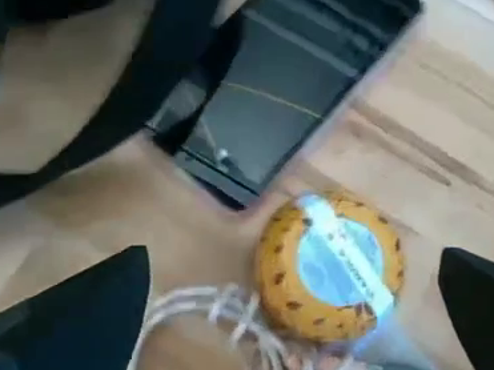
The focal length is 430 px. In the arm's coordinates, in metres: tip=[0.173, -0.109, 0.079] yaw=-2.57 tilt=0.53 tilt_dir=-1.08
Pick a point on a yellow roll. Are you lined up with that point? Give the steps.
Yellow roll: at (330, 268)
Spot straight below the gripper: (278, 268)
Offset right in the image ≈ 0.019 m
Offset up in the image ≈ 0.001 m
Image right, in the arm's axes = (cos(yaw), sin(yaw)) = (cos(-2.57), sin(-2.57)) = (-0.841, -0.541)
Image up, in the arm's axes = (-sin(yaw), cos(yaw)) = (0.541, -0.841)
Move = offset right * image right + offset up * image up = 0.019 * (-0.841, -0.541) + 0.001 * (0.541, -0.841) = (-0.015, -0.011) m
Target = tip + move = (0.173, -0.109) + (-0.015, -0.011) = (0.158, -0.120) m
Length of the move = sqrt((-0.015)^2 + (-0.011)^2) = 0.019 m
Lined up (within 0.02 m)? 0.019 < 0.02, so yes
